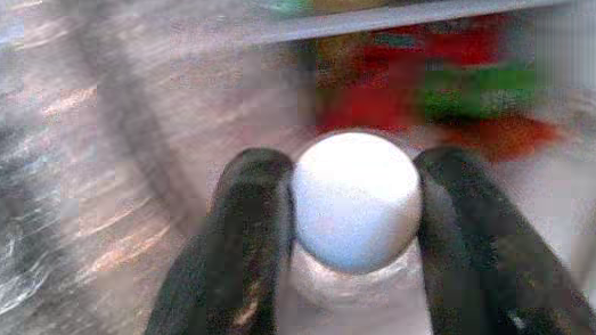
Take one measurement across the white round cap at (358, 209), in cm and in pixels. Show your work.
Actual span ≈ 2.8 cm
Opposite edges: (351, 132), (364, 272)
Span in the image = √((364 - 351)² + (272 - 132)²) = 141 px
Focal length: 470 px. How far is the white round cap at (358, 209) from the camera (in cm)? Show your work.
Distance from the camera = focal length × actual span / span in the image = 470 × 2.8 / 141 = 9.3 cm
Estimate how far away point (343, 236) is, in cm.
8.8
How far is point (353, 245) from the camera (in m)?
0.088
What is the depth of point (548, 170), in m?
0.574
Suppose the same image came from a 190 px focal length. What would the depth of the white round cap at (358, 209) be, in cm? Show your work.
Distance from the camera = focal length × actual span / span in the image = 190 × 2.8 / 141 = 3.8 cm
